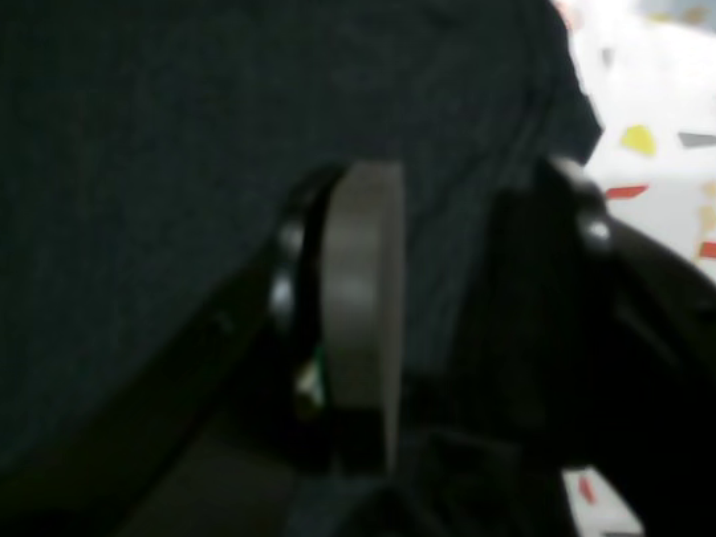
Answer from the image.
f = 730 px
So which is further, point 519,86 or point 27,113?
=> point 27,113
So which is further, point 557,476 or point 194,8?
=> point 194,8
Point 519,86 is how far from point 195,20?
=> 4.5 inches
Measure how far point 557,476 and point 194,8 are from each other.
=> 7.9 inches
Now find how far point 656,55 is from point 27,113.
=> 8.6 inches
